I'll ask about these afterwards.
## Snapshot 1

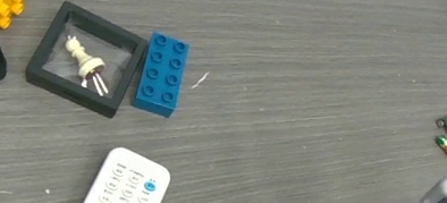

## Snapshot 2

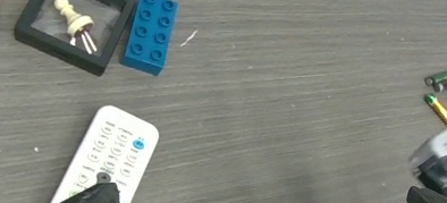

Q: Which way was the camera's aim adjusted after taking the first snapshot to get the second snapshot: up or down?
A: down
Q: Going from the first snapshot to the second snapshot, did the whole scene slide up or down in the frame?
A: up
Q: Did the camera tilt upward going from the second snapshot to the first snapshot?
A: yes
